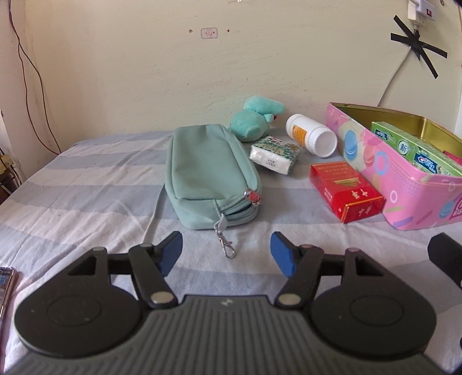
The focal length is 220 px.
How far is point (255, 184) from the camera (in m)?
0.224
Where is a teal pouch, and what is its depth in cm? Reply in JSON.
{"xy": [211, 170], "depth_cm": 26.5}
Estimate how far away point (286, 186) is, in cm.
26.1
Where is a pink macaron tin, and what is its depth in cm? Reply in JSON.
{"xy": [404, 185], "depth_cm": 15.9}
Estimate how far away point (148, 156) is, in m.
0.368
